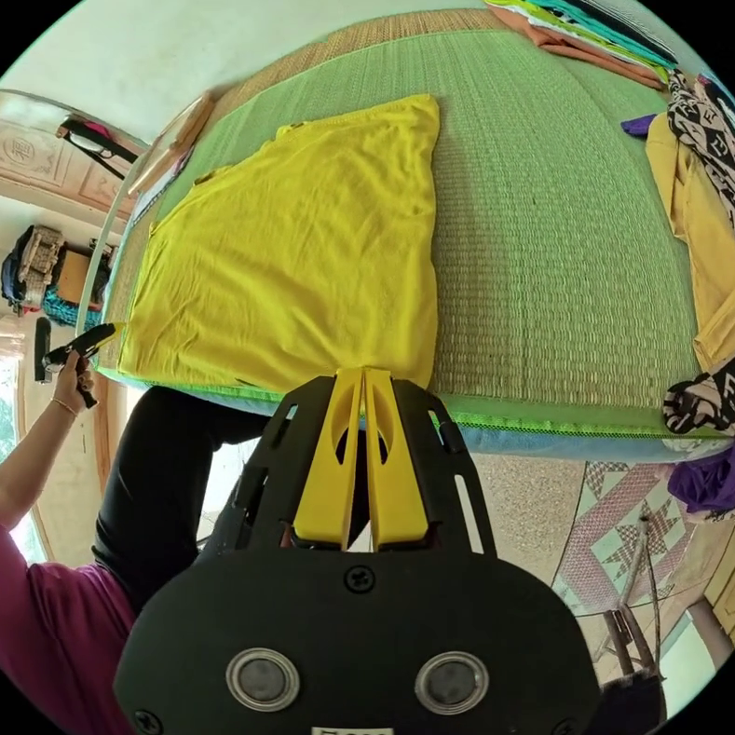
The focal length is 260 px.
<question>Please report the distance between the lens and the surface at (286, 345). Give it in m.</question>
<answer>0.244</answer>
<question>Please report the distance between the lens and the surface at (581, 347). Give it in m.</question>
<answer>0.160</answer>
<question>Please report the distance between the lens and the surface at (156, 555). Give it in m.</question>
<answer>0.249</answer>
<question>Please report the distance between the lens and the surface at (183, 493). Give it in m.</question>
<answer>0.345</answer>
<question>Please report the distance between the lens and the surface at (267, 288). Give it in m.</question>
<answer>0.273</answer>
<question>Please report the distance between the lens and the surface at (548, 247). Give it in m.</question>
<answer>0.179</answer>
